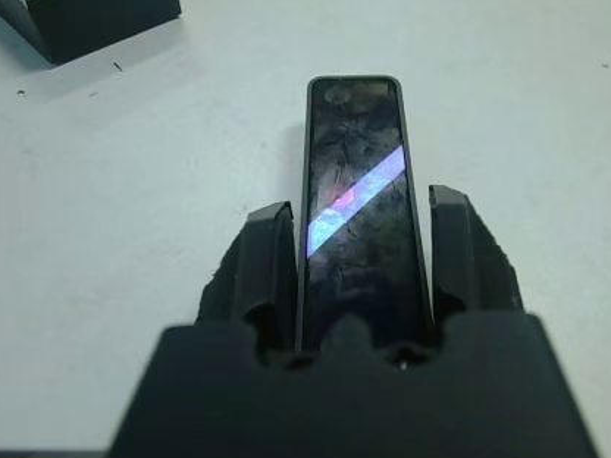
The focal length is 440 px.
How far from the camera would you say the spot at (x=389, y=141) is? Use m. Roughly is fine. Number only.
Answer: 0.12
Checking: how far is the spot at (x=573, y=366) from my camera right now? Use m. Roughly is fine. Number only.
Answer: 0.10
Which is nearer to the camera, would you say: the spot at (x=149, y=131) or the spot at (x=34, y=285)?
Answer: spot at (x=34, y=285)
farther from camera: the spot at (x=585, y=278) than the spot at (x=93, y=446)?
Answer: yes
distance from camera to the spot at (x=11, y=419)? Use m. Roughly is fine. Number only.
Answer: 0.10
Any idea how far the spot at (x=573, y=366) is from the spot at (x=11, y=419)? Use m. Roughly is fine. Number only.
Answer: 0.13
